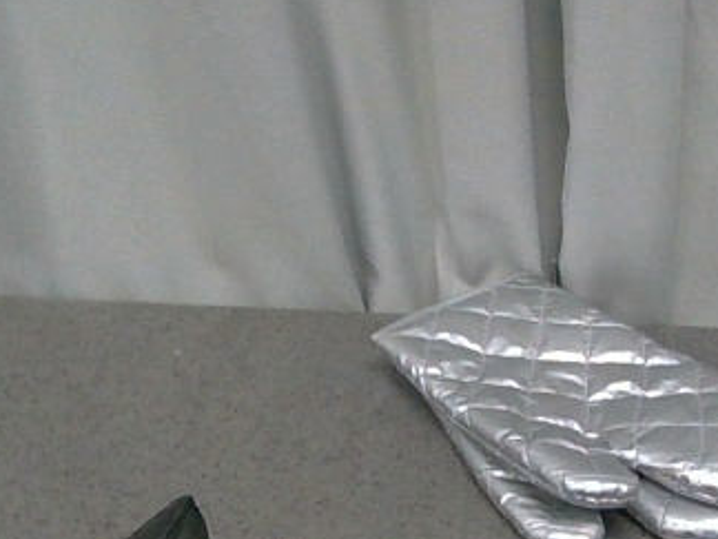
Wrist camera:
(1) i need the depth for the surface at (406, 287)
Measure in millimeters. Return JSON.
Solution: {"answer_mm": 717}
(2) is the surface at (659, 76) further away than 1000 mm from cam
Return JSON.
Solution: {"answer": false}
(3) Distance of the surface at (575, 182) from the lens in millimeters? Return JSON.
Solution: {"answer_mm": 630}
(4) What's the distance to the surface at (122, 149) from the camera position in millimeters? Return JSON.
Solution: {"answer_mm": 693}
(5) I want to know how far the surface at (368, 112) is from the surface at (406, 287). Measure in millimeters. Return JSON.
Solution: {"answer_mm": 145}
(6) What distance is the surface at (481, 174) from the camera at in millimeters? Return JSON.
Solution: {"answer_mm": 645}
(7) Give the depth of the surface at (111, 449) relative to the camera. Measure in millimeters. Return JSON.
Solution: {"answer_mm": 583}
